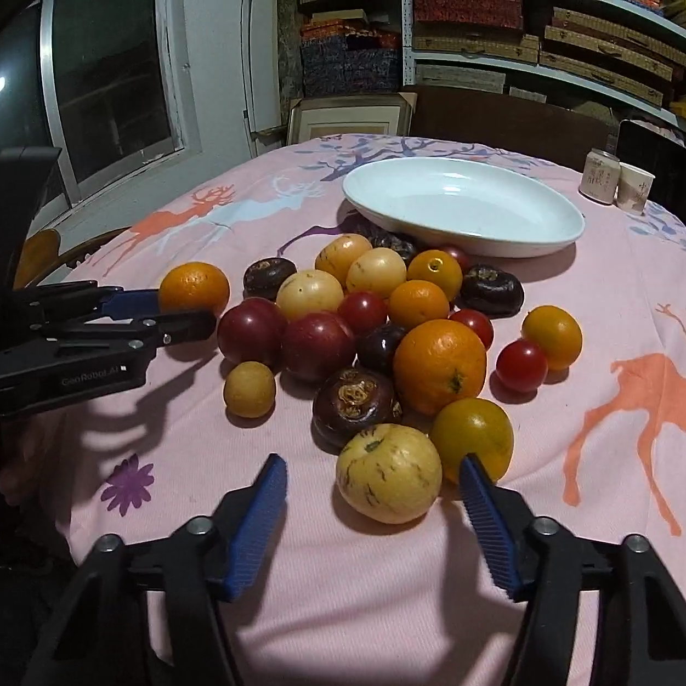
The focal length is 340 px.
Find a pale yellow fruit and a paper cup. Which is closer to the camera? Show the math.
Pale yellow fruit: pixel (389, 469), depth ≈ 11.0 cm
Paper cup: pixel (629, 176), depth ≈ 36.9 cm
Comparison: 11.0 < 36.9
Closer to the camera: pale yellow fruit
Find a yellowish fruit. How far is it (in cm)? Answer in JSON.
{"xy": [468, 426], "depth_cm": 12.6}
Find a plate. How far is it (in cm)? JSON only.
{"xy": [483, 209], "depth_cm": 33.5}
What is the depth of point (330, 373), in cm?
16.6
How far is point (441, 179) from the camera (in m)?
0.385
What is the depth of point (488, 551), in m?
0.083
